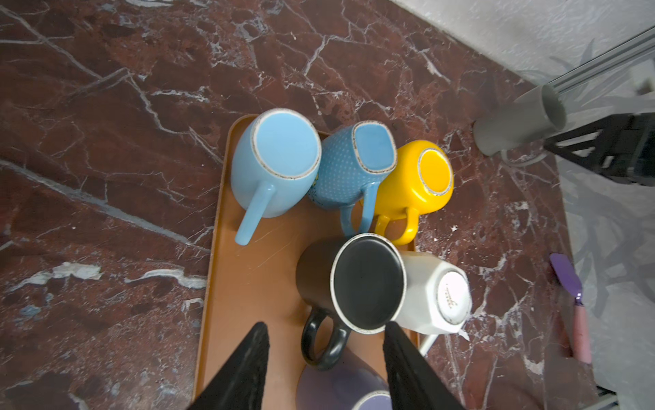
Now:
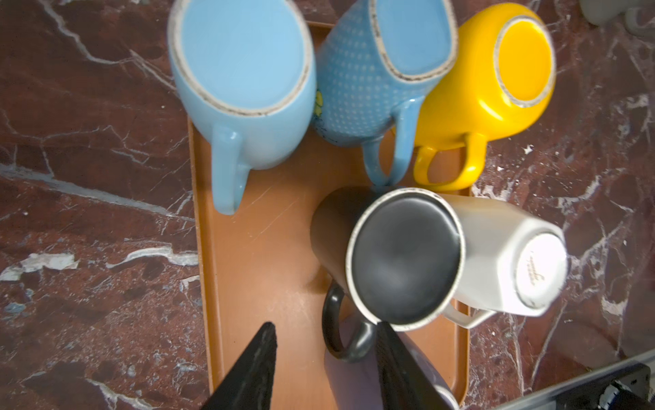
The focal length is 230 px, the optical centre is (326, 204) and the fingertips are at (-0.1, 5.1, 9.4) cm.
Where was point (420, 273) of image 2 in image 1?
[377, 293]
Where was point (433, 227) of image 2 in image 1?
[385, 260]
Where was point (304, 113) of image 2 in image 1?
[310, 182]
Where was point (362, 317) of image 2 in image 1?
[340, 322]
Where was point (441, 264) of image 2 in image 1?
[391, 287]
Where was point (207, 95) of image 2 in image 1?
[265, 164]
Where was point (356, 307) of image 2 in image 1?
[337, 314]
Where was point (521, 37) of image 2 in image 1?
[432, 158]
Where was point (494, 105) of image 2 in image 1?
[420, 192]
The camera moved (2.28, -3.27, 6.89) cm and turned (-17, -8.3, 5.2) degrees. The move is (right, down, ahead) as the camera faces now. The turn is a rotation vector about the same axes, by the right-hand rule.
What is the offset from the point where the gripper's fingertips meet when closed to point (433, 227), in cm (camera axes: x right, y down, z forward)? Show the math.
In image 1: (385, 260)
Lens distortion: small
Corrected for the turn = (385, 260) rotated by (17, 8.3, -5.2) degrees = (422, 184)
Parallax in y = 184 - 227 = -43 px
Pixels from centre = 184 - 204 = -20 px
Depth = (focal length * move down - pixels from centre * move ahead) / parallax = (230 * (-3.27) - (-20) * 6.89) / (-43) = (-752.1 - (-137.8)) / (-43) = -614.3 / (-43) = 14.3 cm
Right of the camera = (x - centre x) * depth / focal length = (433 - 326) * 14.3 / 230 = 6.7 cm
Down from the camera = (y - centre y) * depth / focal length = (227 - 204) * 14.3 / 230 = 1.4 cm
From the fingertips = (right, down, depth) - fingertips = (6.7, 1.4, 14.3) - (-0.1, 5.1, 9.4) = (6.8, -3.7, 4.9) cm
Between the fingers? no
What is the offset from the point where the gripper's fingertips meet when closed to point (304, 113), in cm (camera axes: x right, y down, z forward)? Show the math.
In image 1: (310, 182)
Lens distortion: small
Corrected for the turn = (310, 182) rotated by (17, 8.3, -5.2) degrees = (338, 109)
Parallax in x = 338 - 304 = 34 px
Pixels from centre = 338 - 326 = 12 px
Depth = (focal length * move right - pixels from centre * move ahead) / parallax = (230 * 2.28 - 12 * 6.89) / 34 = (524.4 - 82.68) / 34 = 441.72 / 34 = 13.0 cm
Right of the camera: about -1.2 cm
Down from the camera: about -4.8 cm
From the fingertips = (right, down, depth) - fingertips = (-1.2, -4.8, 13.0) - (-0.1, 5.1, 9.4) = (-1.1, -9.9, 3.6) cm
Between the fingers? no
